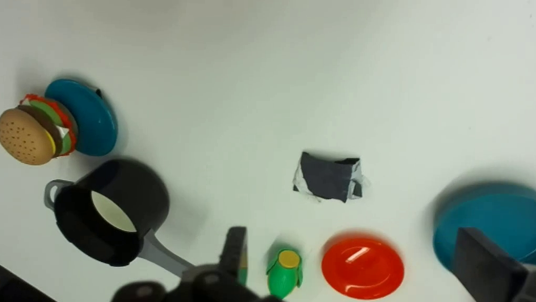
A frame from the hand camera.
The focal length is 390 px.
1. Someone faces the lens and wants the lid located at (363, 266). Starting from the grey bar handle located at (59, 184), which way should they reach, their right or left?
left
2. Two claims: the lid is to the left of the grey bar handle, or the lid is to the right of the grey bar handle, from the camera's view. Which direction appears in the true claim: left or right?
right
